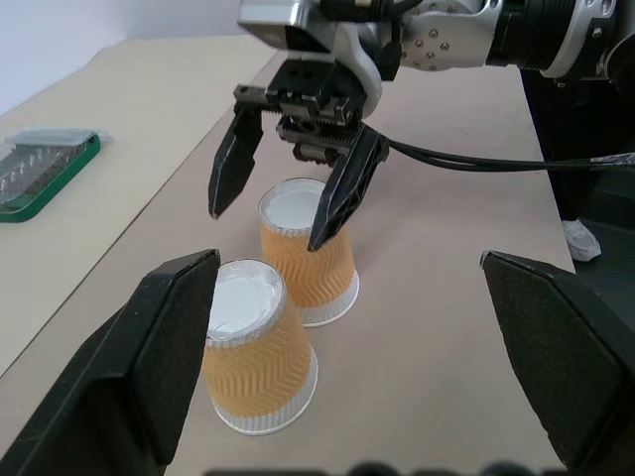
How long would a straight line from the surface at x=190, y=186 to the surface at x=48, y=200 be?

About 16.8 centimeters.

Which has the larger depth value, the surface at x=189, y=308 or the surface at x=494, y=22?

The surface at x=494, y=22.

From the camera's point of view, which is nearer: the surface at x=256, y=263 or the surface at x=169, y=287?

The surface at x=169, y=287.

Need depth of the surface at x=48, y=200 from the camera.

About 44.2 centimeters.

Compared with the surface at x=190, y=186, is the surface at x=571, y=384 farther from the camera?

No.

If you stretched a string from the surface at x=169, y=287 straight to the surface at x=494, y=22, how long would it be?

About 26.9 centimeters.

